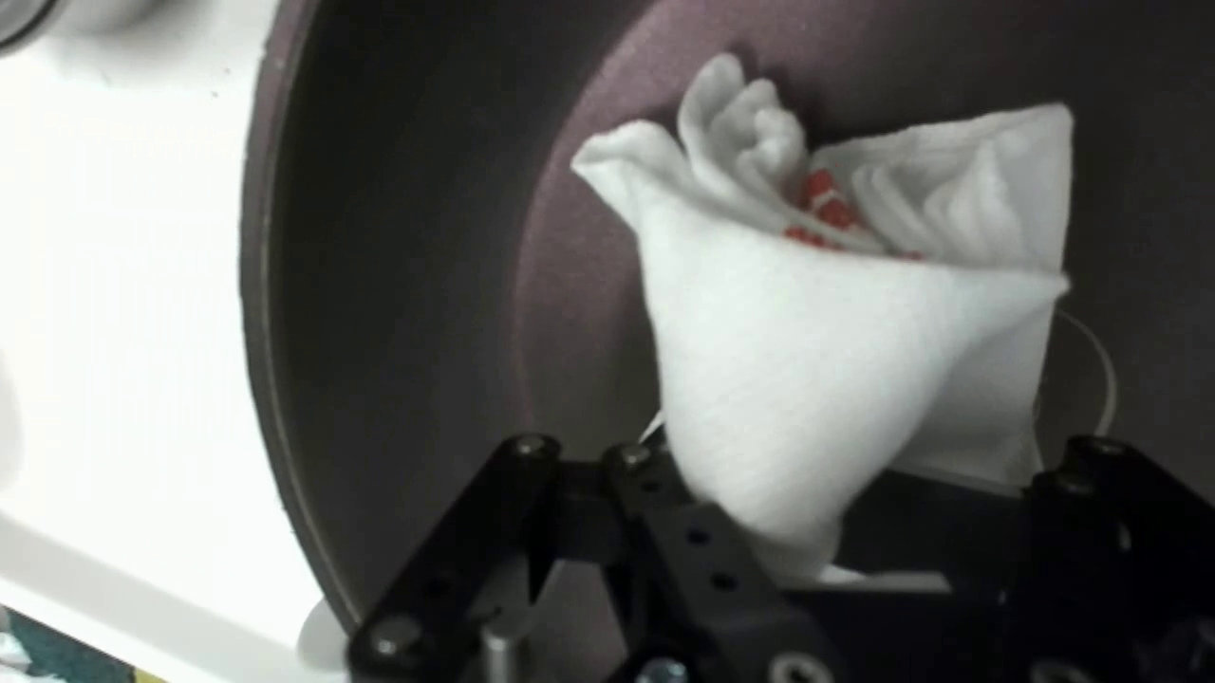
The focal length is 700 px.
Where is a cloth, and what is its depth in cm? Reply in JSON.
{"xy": [789, 361], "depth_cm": 11.3}
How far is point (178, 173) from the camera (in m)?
0.206
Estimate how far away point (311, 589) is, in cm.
26.2
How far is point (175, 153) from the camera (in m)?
0.203
